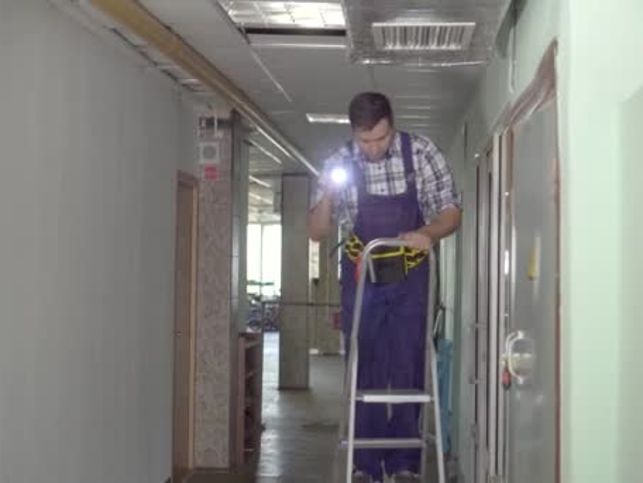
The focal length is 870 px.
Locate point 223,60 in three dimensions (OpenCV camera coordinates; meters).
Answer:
(-0.58, -1.08, 5.17)

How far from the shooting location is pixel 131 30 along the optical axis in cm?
387

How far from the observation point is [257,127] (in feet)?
23.3

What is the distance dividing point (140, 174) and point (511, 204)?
8.12 ft

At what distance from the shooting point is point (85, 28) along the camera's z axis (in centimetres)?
418

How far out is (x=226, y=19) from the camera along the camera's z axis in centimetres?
424

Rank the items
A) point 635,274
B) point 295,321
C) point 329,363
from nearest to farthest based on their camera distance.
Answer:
point 635,274 < point 295,321 < point 329,363

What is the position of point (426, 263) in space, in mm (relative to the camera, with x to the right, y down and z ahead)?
(378, 79, 3120)

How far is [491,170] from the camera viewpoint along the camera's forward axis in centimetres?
448

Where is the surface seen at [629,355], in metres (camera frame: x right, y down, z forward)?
(0.78, 0.29, 2.20)

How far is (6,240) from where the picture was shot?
3307 millimetres

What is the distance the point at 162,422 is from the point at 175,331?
89 cm

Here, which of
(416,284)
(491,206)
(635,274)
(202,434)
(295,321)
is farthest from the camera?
(295,321)

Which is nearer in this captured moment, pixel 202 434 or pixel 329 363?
pixel 202 434

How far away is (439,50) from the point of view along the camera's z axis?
12.6ft

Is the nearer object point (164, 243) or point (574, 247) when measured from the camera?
point (574, 247)

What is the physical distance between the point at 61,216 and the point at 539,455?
231cm

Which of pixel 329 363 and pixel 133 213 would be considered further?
pixel 329 363

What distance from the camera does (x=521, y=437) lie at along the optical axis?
3122 mm

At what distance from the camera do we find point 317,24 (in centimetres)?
442

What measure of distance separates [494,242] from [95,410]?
2190mm

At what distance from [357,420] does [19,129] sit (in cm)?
172

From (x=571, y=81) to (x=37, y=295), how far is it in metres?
2.33
